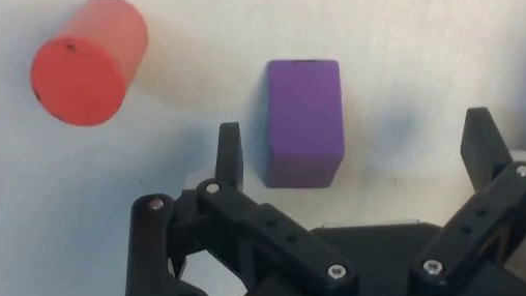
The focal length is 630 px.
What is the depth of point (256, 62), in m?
0.26
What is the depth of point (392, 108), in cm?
26.8
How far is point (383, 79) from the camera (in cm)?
26.1
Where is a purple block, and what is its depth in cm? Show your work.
Position in the image: (305, 120)
Endpoints: (303, 60), (303, 187)
Span in pixels = 187 - 60 = 127 px
Real span ≈ 5.4 cm
Distance from the camera = focal length · real span / span in pixels = 630 · 5.4 / 127 = 26.8 cm
